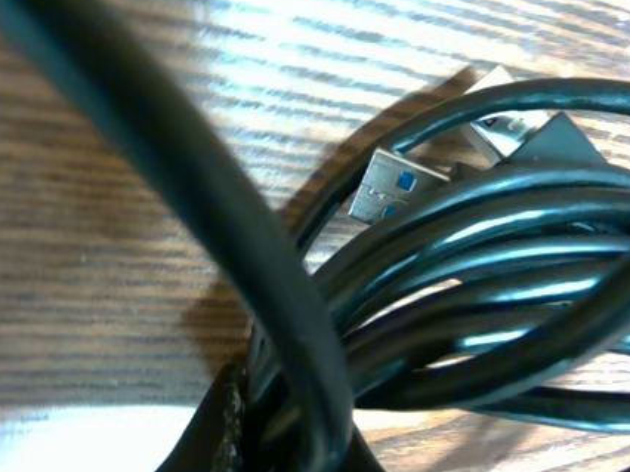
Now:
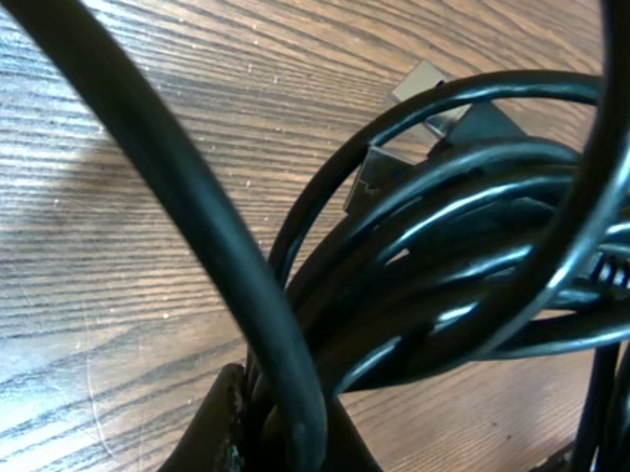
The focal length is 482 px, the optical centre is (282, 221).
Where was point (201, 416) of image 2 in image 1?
on the gripper
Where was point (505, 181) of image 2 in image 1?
moved
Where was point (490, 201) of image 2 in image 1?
moved
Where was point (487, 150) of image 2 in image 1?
moved
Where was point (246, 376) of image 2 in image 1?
on the gripper
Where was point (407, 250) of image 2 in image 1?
moved
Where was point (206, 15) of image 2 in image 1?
out of view
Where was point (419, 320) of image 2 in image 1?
on the gripper
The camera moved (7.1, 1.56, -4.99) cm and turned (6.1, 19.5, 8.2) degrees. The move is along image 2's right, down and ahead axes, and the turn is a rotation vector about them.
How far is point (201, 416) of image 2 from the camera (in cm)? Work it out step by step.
Same point in image 1: it moves with the camera, so can't triangulate
Depth by eye ~ 7.1 cm
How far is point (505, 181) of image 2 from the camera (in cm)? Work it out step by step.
Same point in image 1: it moved, so can't triangulate
Depth by eye ~ 8.6 cm
